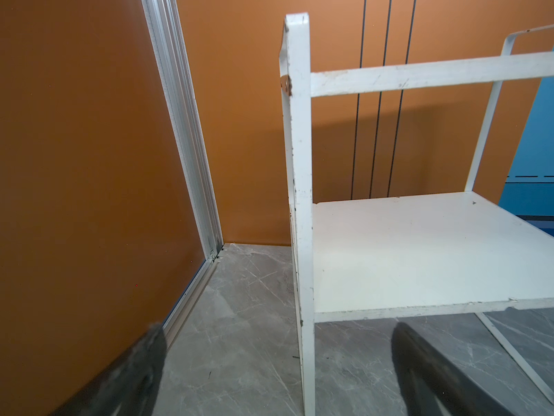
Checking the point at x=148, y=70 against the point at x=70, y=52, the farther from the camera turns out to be the point at x=148, y=70.
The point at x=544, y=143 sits 39.7 centimetres from the camera.
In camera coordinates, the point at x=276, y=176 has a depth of 51.9 centimetres.
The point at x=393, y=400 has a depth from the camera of 28.4 centimetres.
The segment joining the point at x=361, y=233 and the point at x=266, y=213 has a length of 30.1 centimetres.
